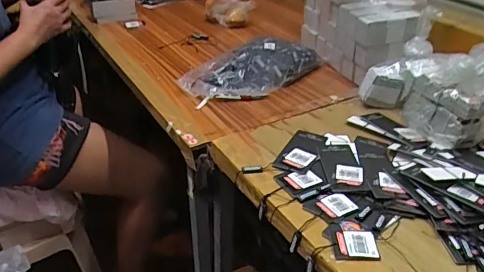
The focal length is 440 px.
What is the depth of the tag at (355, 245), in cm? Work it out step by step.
Opposite edges: (337, 246), (377, 246)
Physical span: about 4.4 cm
Span in pixels = 377 - 337 = 40 px
Depth = focal length * physical span / span in pixels = 440 * 4.4 / 40 = 48.4 cm
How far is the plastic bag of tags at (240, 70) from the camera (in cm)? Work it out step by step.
Opposite edges: (195, 96), (300, 44)
Physical span: about 22.4 cm
Span in pixels = sqrt((300 - 195)^2 + (96 - 44)^2) = 117 px
Depth = focal length * physical span / span in pixels = 440 * 22.4 / 117 = 84.2 cm
